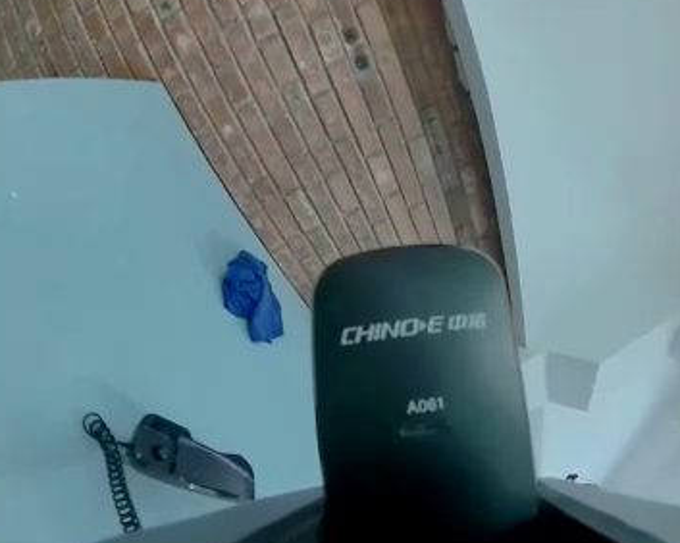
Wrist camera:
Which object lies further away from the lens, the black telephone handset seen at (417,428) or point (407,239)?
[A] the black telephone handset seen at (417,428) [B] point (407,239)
B

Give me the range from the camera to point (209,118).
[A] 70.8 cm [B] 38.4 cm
A

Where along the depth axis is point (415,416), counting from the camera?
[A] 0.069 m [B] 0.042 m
A

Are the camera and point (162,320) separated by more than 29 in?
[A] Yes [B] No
B

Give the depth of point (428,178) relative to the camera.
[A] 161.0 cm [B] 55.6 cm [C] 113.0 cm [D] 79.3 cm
D

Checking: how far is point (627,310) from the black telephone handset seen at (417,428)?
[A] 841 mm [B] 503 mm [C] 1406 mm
C

